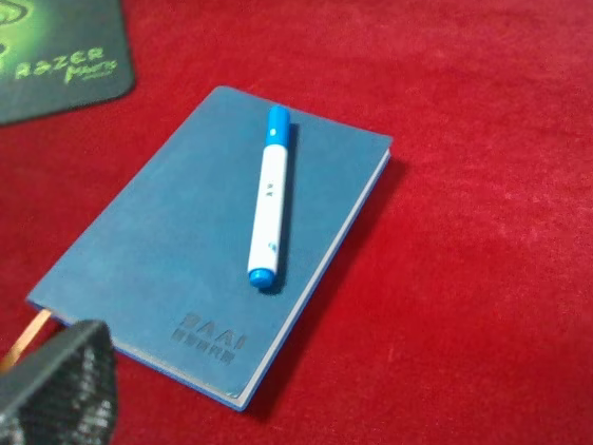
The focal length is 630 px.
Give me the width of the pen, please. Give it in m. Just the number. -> 0.016
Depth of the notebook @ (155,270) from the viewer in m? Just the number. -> 0.400
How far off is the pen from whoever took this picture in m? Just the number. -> 0.382
